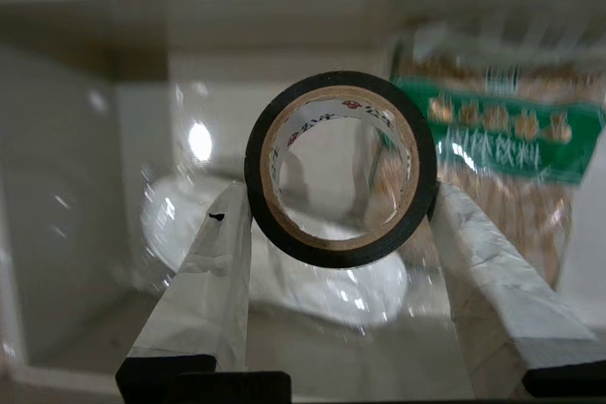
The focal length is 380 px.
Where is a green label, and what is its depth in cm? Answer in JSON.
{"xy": [508, 135], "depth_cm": 32.1}
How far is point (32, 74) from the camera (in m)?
0.316
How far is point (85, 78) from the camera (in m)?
0.370
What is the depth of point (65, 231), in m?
0.344
